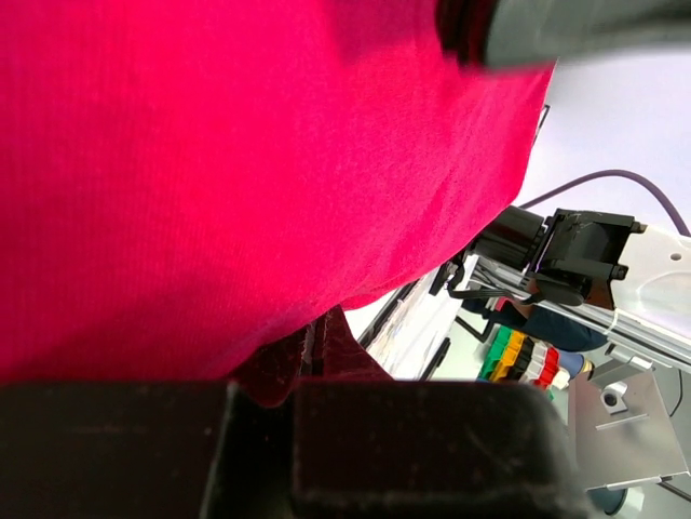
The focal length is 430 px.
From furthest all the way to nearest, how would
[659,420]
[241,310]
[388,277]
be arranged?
[659,420] > [388,277] > [241,310]

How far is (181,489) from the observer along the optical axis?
0.101 ft

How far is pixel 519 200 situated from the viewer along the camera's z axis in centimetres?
73.4

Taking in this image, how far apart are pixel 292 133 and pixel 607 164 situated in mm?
699

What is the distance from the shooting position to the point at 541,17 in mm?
53

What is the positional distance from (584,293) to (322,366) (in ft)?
1.242

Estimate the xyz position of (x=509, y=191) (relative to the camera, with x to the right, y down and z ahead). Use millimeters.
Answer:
(82, -34, 202)

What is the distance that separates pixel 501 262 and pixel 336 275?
36.9 centimetres

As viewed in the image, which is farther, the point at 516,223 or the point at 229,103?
the point at 516,223

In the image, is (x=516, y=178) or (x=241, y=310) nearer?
(x=241, y=310)

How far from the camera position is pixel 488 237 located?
437mm

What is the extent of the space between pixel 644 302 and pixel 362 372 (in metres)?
0.377

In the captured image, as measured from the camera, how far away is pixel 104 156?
0.170 feet

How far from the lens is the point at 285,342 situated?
0.103 m

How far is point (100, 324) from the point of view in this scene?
0.062m

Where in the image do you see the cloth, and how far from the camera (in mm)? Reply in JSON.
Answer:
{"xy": [217, 163], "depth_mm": 65}

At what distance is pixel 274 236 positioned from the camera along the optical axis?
0.271 ft

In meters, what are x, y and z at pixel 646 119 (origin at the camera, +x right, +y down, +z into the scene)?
(0.420, -0.196, 0.569)
